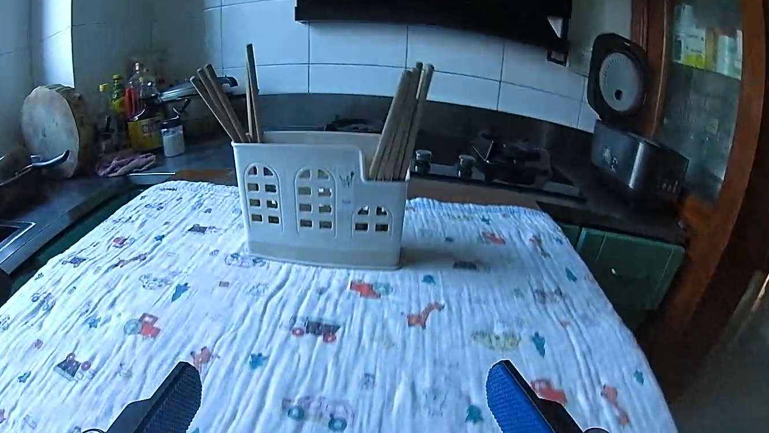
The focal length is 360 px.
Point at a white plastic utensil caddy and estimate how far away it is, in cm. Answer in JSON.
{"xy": [308, 196], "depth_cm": 37.2}
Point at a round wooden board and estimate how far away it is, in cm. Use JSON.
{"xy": [55, 119], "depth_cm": 66.8}
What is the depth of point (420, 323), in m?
0.33
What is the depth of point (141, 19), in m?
0.94
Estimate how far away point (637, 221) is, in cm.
65.6
